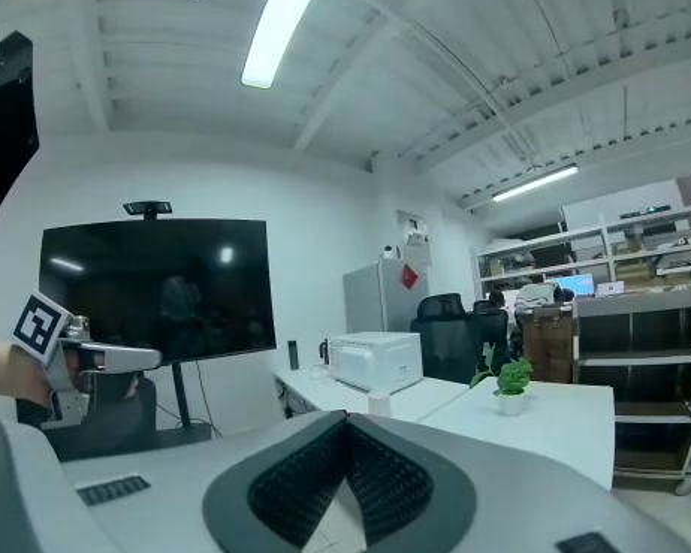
For point (395,163) versus point (477,399), closer to the camera is point (477,399).
The estimated depth of the cup at pixel (379,402) from the camera is 0.72 m.
The camera depth at point (159,183) is 1.39 m.
The distance between the lens and point (141,319) is 0.82 m.
The distance between the lens and point (400,202) is 2.37 m.
Straight-line distance, the cup at pixel (379,402) to point (292,189): 1.87 m.
Point (260,108) sits 1.65 m from the camera.
